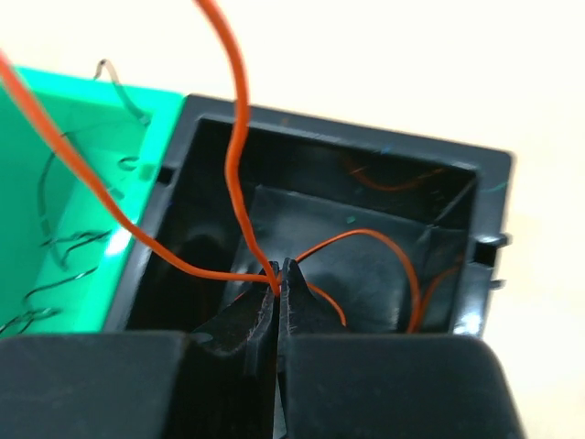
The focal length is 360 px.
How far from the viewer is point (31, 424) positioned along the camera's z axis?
29 millimetres

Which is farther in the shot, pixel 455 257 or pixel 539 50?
pixel 539 50

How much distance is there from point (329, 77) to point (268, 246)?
0.11m

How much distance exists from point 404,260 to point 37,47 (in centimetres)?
31.5

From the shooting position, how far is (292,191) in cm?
20.1

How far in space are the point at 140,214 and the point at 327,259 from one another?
9.8 cm

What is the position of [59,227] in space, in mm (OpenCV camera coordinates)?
(-149, 5, 231)

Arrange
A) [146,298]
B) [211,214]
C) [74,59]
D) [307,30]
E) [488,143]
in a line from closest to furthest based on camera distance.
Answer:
[146,298], [211,214], [488,143], [307,30], [74,59]

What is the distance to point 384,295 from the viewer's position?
0.601ft

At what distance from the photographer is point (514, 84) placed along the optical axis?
0.20 m

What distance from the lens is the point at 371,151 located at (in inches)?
5.04

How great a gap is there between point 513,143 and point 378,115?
0.07 m

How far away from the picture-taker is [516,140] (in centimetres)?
19.2

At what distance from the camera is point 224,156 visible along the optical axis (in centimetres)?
16.4

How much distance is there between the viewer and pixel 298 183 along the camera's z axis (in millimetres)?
185

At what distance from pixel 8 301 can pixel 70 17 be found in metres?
0.22

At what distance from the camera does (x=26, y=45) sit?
0.28 metres

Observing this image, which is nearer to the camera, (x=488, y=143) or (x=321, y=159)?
(x=321, y=159)

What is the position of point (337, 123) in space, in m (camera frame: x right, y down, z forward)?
(0.016, -0.035, 0.131)

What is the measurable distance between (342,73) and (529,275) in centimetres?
15.2

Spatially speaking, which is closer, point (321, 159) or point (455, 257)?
point (455, 257)

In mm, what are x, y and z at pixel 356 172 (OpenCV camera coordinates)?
(27, -19, 150)

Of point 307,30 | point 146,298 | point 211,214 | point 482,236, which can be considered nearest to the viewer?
point 482,236
